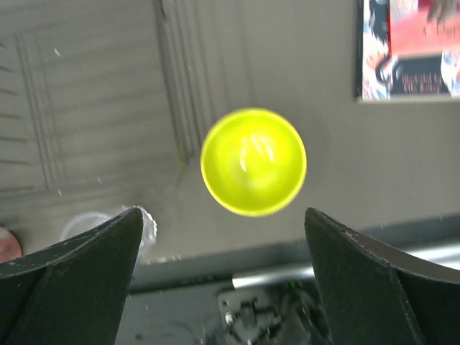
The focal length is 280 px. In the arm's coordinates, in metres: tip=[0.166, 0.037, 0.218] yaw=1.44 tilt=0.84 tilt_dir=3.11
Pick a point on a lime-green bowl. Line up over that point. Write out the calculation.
Lime-green bowl: at (253, 152)
Going straight down, the gripper lands at: (242, 186)
Error right in the image ~ 0.013 m
Error up in the image ~ 0.040 m
Image right, in the arm's axes = (cos(yaw), sin(yaw)) = (cos(1.44), sin(1.44)) = (0.130, 0.991)
Image up, in the arm's axes = (-sin(yaw), cos(yaw)) = (-0.991, 0.130)
Move = error right * image right + error up * image up = 0.013 * (0.130, 0.991) + 0.040 * (-0.991, 0.130) = (-0.038, 0.018) m
Target = tip + move = (0.166, 0.037) + (-0.038, 0.018) = (0.128, 0.055) m
Distance to move = sqrt((-0.038)**2 + 0.018**2) = 0.042 m
Lined up to begin with (within 0.02 m)? 0.042 >= 0.02, so no
